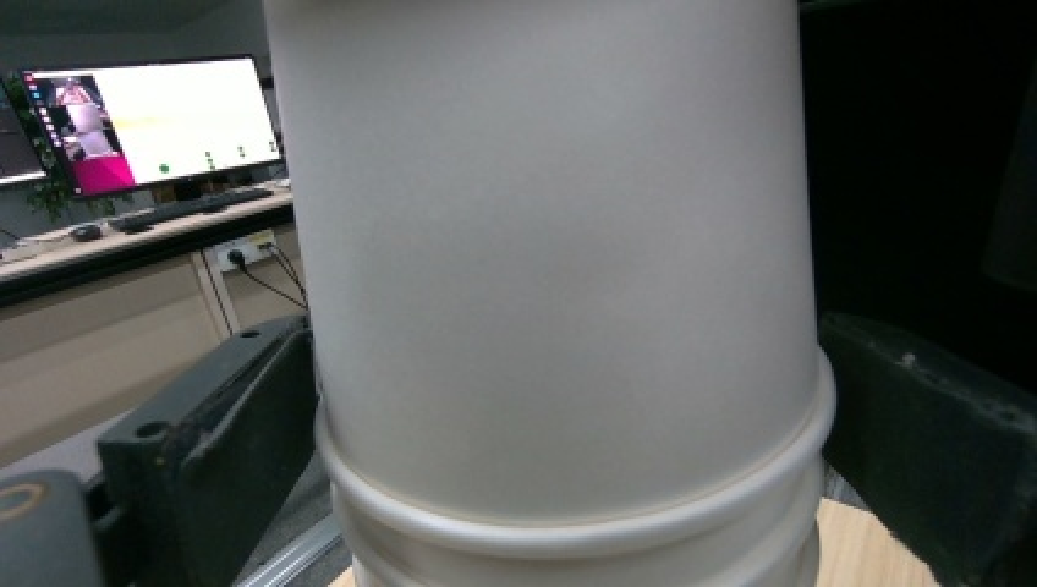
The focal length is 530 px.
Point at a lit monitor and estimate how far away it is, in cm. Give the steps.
Pixel: (150, 125)
Edges: (142, 65), (163, 183)
Apparent span = sqrt((163 - 142)^2 + (183 - 65)^2) = 120 px
Real span ≈ 32.6 cm
Depth = focal length * real span / apparent span = 530 * 32.6 / 120 = 144.0 cm
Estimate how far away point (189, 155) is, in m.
1.59
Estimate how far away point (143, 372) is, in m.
1.33
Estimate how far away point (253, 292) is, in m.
1.49
